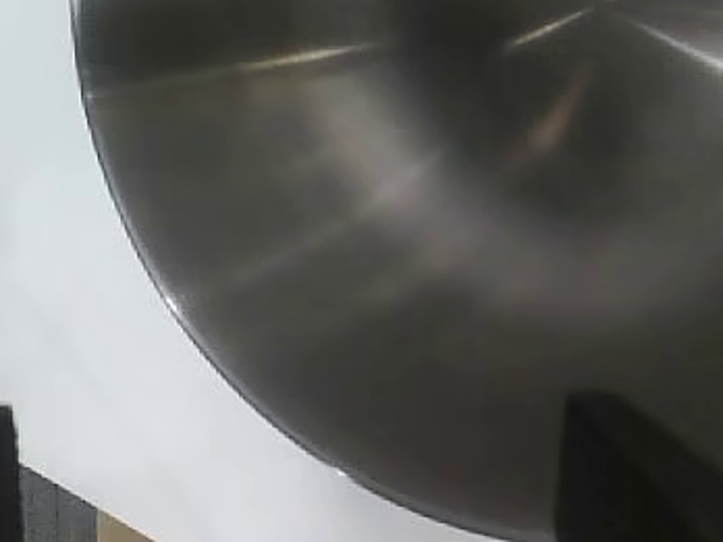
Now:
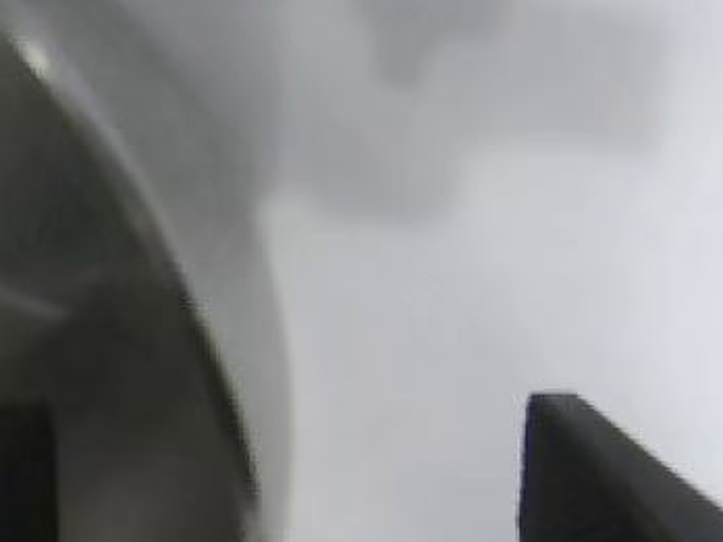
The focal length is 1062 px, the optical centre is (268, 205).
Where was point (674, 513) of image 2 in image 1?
on the gripper
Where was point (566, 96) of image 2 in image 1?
out of view
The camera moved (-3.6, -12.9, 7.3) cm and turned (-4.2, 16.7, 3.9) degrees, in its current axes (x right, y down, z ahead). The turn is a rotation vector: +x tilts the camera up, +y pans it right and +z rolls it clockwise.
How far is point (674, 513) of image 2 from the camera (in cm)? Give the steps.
Match in image 1: it moves with the camera, so can't triangulate
Depth ~ 9.1 cm
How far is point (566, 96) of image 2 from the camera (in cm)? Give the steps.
Match in image 1: out of view, so can't triangulate
Depth ~ 19.4 cm
